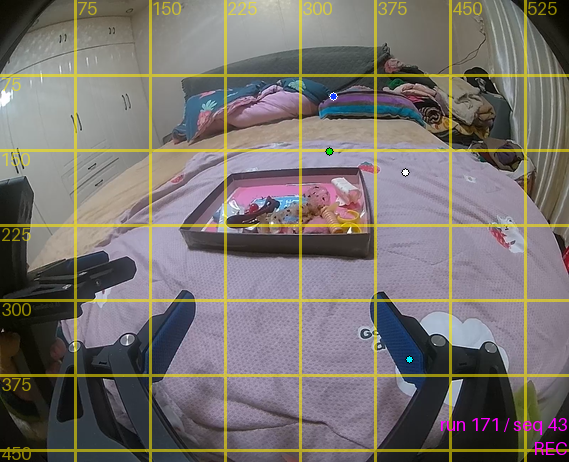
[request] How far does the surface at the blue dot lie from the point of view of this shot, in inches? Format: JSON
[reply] {"answer_in": 44.0}
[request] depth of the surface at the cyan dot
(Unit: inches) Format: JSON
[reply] {"answer_in": 2.5}
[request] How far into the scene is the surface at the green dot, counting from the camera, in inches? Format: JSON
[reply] {"answer_in": 24.5}
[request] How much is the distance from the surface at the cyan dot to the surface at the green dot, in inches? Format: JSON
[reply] {"answer_in": 25.2}
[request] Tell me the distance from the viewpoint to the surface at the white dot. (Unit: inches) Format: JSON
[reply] {"answer_in": 17.6}
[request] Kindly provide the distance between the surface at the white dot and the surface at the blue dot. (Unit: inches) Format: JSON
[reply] {"answer_in": 38.0}
